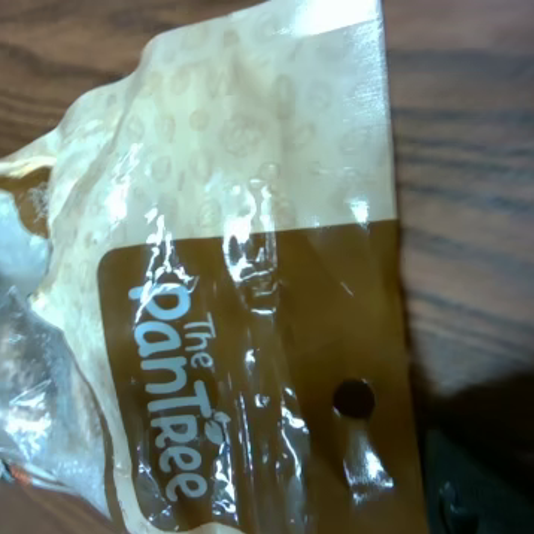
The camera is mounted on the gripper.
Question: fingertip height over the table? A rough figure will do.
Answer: 3 centimetres

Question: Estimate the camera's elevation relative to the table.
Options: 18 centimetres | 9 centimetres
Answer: 9 centimetres

